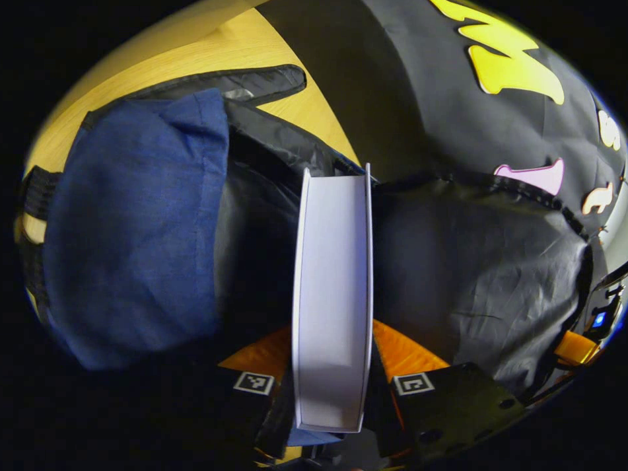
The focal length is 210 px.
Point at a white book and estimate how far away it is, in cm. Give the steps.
Location: (333, 270)
Edge pixels: (293, 296), (372, 298)
Size in pixels = sqrt((372 - 293)**2 + (298 - 296)**2) = 79 px
Real size ~ 4.0 cm
Depth = focal length * real size / size in pixels = 210 * 4.0 / 79 = 10.6 cm
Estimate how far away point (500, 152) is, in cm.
35.2
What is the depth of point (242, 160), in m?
0.13
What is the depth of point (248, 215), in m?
0.14
